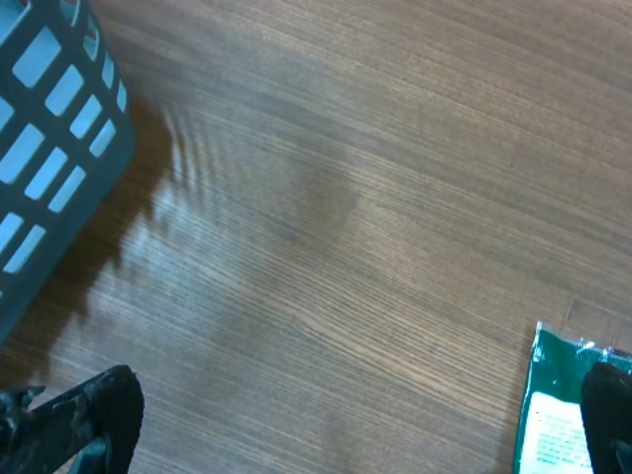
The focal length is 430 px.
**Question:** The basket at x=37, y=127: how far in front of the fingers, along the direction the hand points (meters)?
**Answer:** Something like 0.118 m.

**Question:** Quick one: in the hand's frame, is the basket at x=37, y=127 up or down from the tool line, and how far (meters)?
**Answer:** The gripper should go 0.034 m up.

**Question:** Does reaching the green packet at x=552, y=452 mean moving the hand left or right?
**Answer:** Looks like right.

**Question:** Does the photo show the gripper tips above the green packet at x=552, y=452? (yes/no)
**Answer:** Yes.

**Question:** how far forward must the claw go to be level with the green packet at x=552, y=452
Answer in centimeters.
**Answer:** 10.3 cm more.

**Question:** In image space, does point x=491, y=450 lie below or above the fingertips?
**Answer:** In the picture, point x=491, y=450 is below the fingertips.

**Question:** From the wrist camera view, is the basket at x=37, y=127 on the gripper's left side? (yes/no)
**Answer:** Yes

